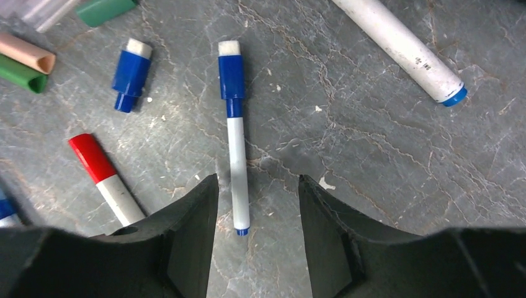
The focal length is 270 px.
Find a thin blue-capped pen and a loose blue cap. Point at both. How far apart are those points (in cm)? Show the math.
Thin blue-capped pen: pixel (236, 162), depth ≈ 15.5 cm
Loose blue cap: pixel (130, 74), depth ≈ 14.7 cm
Gap in the image plane ≈ 7.5 cm
Depth gap = 15.5 − 14.7 = 0.8 cm
Distance = √(gap in the image plane² + depth gap²) = √(7.5² + 0.8²) = 7.5 cm
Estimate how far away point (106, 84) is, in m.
0.160
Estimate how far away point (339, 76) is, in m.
0.156
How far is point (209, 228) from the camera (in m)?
0.115
